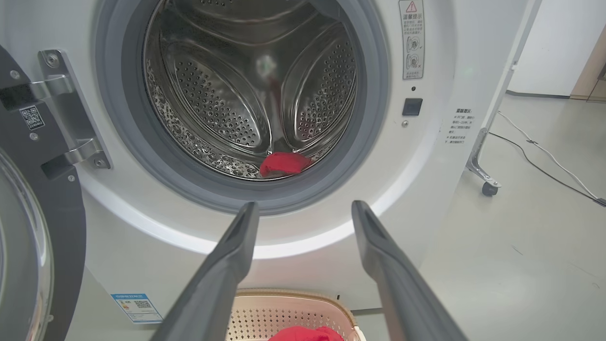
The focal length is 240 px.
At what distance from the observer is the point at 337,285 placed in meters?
0.414

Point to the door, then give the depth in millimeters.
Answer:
(63, 224), 222 millimeters

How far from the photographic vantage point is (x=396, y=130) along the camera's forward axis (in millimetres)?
296

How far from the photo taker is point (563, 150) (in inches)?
54.07

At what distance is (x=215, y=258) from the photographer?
7.6 cm

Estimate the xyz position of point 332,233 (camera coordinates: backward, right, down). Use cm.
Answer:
(-36.0, 4.5, 9.8)

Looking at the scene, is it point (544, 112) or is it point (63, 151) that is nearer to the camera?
point (63, 151)

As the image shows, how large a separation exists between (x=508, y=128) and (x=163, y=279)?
7.189ft

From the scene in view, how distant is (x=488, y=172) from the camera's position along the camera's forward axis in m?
1.101

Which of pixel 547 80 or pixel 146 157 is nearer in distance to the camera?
pixel 146 157

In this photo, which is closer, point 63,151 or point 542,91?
point 63,151

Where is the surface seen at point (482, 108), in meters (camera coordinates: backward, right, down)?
(-0.274, 0.207, -0.071)

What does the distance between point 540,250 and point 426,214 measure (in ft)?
2.163

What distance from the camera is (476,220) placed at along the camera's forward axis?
0.794 m

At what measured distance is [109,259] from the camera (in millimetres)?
332

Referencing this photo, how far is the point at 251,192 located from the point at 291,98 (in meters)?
0.325

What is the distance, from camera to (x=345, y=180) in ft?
1.060

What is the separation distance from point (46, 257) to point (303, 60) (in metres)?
0.529
